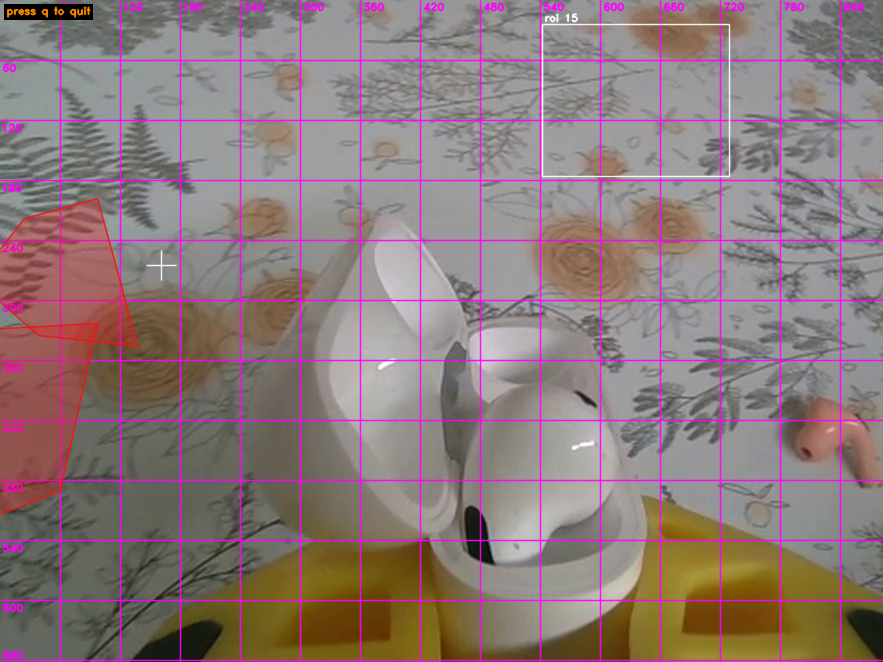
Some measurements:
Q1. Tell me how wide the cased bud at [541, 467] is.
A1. 1.6 centimeters.

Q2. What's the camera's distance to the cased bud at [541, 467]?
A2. 6.5 centimeters.

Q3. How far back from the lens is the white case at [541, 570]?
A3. 6.3 centimeters.

